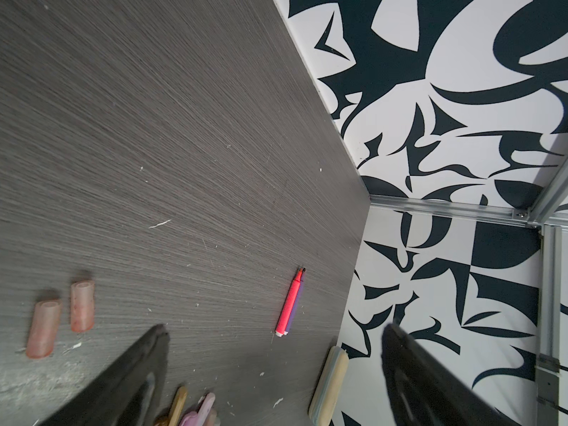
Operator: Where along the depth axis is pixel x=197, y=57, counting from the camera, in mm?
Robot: Approximately 256 millimetres.
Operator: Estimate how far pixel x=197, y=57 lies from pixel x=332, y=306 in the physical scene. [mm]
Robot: Approximately 637 millimetres.
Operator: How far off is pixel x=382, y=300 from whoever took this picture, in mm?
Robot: Approximately 793 millimetres.
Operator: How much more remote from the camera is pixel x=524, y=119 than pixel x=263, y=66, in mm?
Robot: Approximately 99 millimetres.
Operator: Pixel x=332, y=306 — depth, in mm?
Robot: Approximately 686 millimetres.
